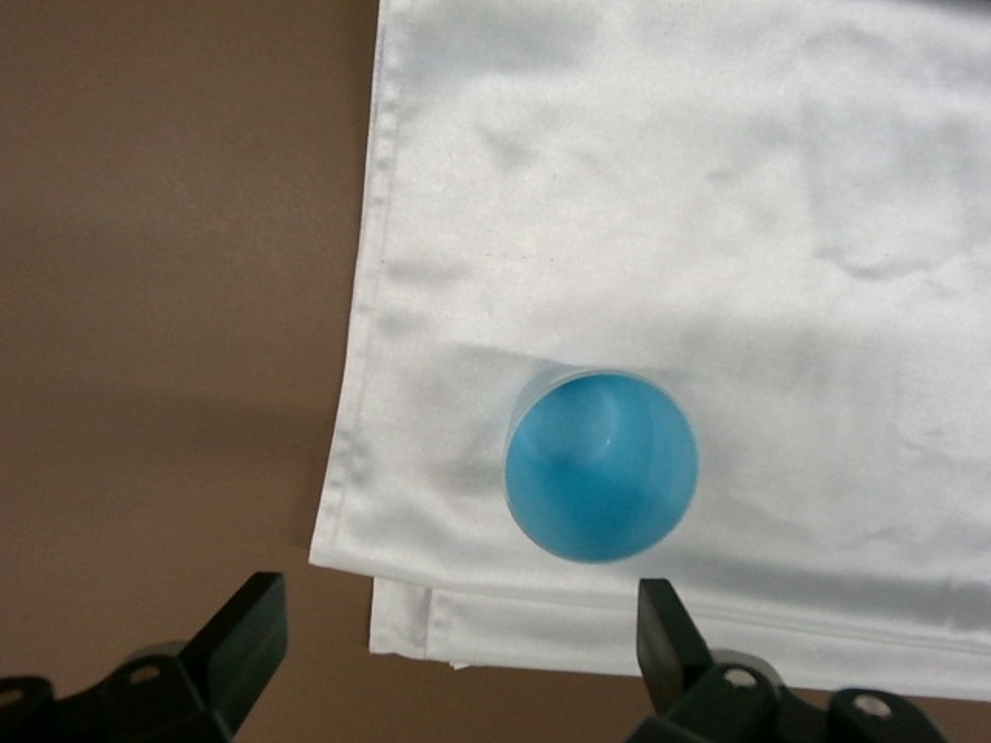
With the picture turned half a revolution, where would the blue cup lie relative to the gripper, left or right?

left

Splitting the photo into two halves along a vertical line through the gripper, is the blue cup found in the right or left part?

right

